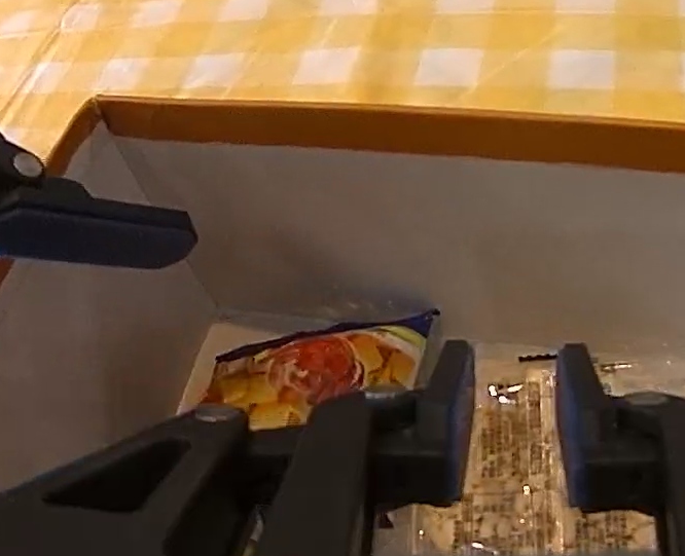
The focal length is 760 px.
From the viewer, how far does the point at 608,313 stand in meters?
0.23

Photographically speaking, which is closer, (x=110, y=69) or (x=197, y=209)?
(x=197, y=209)

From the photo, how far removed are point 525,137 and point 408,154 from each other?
1.24 inches

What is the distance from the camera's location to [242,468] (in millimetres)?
90

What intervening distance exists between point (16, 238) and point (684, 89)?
0.916 ft

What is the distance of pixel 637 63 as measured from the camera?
0.33 meters

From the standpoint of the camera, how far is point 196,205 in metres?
0.24

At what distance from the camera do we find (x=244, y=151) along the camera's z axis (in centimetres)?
21.5

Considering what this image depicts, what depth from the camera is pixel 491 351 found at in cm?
25.6

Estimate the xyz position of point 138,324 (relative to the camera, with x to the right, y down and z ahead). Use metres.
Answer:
(-0.069, 0.017, 0.256)

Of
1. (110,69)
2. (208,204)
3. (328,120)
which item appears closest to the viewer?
(328,120)

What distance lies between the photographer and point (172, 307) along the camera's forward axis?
0.890 feet

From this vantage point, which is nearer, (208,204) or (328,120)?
(328,120)

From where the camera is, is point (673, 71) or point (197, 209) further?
point (673, 71)

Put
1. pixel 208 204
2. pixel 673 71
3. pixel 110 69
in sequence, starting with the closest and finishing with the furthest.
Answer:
pixel 208 204 < pixel 673 71 < pixel 110 69

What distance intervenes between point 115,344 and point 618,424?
188 millimetres

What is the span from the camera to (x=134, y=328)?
25.4 cm

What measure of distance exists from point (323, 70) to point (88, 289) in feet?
0.64

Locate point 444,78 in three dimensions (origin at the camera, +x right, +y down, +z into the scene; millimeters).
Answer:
(47, -93, 354)

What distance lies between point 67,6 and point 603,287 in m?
0.43

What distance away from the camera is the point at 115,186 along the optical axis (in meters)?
0.23

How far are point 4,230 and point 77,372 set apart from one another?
0.226ft

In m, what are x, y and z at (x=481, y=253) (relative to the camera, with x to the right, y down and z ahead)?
(0.040, -0.007, 0.220)
